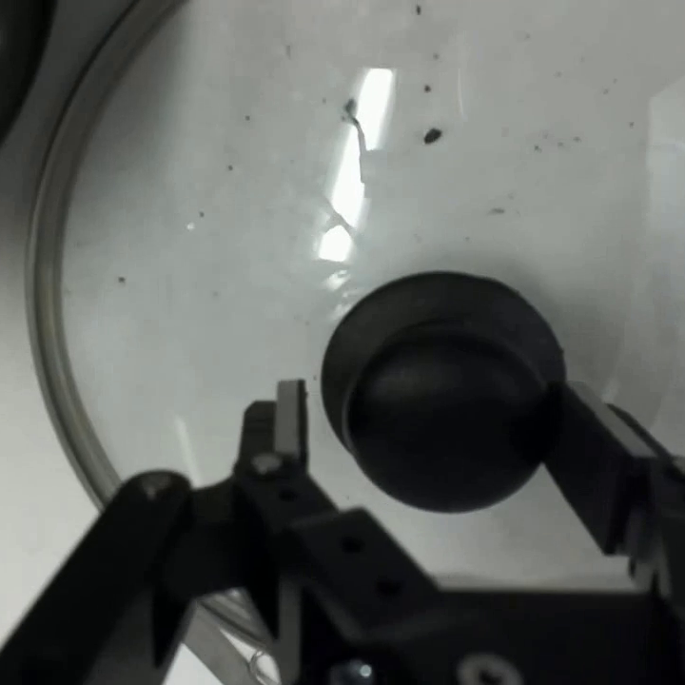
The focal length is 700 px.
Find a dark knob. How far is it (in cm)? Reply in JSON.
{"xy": [443, 465], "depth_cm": 15.6}
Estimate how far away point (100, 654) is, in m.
0.081
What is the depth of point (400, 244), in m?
0.201
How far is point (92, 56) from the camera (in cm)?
19.9
